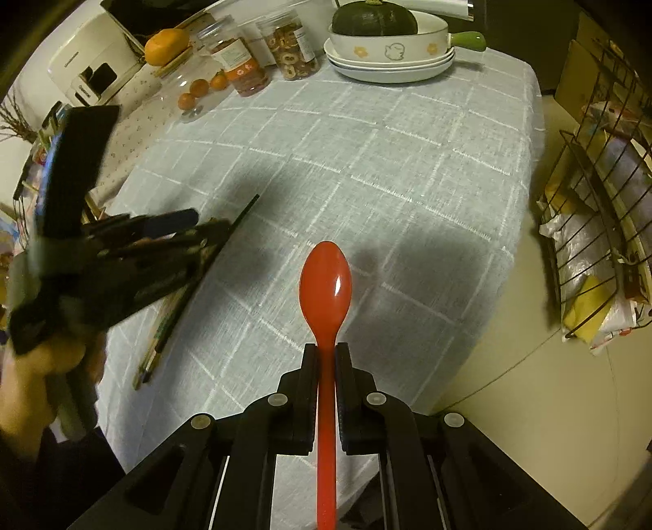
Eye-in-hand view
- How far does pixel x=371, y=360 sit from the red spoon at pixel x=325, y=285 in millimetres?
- 75 millimeters
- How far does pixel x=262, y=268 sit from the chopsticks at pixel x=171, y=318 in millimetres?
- 116 millimeters
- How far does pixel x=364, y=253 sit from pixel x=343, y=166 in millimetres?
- 90 millimeters
